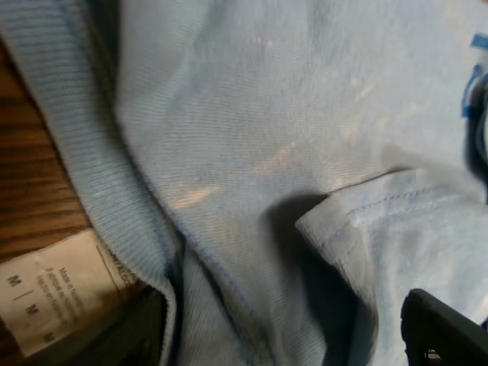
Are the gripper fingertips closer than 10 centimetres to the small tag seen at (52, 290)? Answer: Yep
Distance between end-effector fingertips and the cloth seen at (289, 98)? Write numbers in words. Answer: Six centimetres
